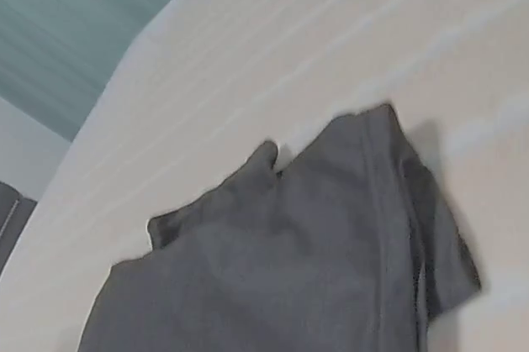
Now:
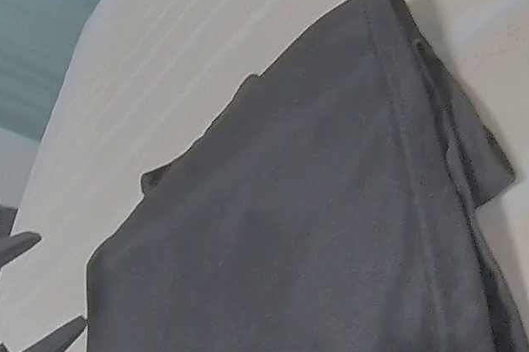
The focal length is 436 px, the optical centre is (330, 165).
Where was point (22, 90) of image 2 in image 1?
[63, 90]
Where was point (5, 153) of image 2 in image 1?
[37, 146]
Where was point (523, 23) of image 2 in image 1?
[512, 146]
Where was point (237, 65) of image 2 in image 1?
[258, 126]
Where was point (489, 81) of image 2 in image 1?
[471, 196]
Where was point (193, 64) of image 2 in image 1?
[221, 111]
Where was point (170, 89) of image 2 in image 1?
[197, 130]
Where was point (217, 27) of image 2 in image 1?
[249, 80]
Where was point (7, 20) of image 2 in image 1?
[60, 20]
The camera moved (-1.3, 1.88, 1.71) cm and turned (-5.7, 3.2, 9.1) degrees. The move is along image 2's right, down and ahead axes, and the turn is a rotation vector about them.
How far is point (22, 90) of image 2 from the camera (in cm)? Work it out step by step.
Match in image 1: (63, 90)
Lens distortion: too large to triangulate
Depth ≈ 204.2 cm
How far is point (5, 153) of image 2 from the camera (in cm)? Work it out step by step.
Match in image 1: (37, 146)
Lens distortion: too large to triangulate
Depth ≈ 222.1 cm
